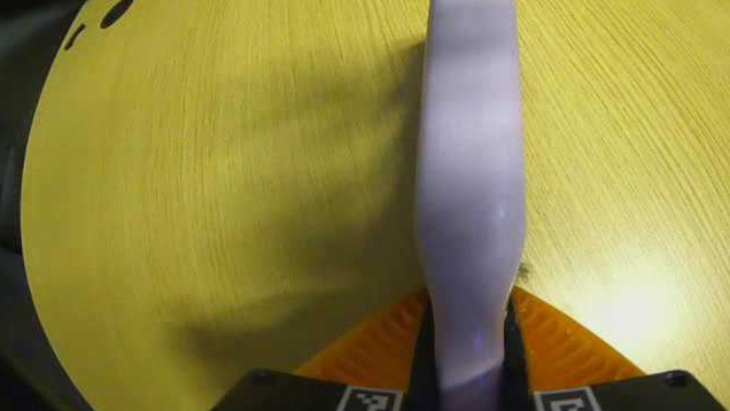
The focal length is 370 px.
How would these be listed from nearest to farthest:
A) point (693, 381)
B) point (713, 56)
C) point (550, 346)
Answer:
1. point (693, 381)
2. point (550, 346)
3. point (713, 56)

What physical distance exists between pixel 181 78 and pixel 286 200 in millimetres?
134

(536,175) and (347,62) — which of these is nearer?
(536,175)

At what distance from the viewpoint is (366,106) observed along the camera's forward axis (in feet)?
0.580

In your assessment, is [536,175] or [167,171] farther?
[167,171]

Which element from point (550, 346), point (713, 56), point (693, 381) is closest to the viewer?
point (693, 381)

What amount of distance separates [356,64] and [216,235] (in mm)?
126

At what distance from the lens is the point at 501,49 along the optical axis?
11.3cm

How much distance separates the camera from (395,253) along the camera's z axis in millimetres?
157

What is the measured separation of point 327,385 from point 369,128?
0.130 metres

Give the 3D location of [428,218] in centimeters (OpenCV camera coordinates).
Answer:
(2.0, 0.5, 11.4)

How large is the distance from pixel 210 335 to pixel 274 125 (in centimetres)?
13.1

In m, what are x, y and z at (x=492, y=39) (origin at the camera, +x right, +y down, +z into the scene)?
(0.044, -0.068, 0.113)

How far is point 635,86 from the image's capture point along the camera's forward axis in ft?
0.456

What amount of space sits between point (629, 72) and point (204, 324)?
0.269 m

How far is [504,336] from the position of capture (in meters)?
0.111

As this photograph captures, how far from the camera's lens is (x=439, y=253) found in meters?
0.114

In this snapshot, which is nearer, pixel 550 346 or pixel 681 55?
pixel 550 346

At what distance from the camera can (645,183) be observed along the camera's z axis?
5.09 inches

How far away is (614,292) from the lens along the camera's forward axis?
0.410ft

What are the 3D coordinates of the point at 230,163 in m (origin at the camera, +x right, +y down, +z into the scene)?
(-0.073, -0.022, 0.188)

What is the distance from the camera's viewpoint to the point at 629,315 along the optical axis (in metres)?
0.121

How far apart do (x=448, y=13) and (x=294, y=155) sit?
105 mm
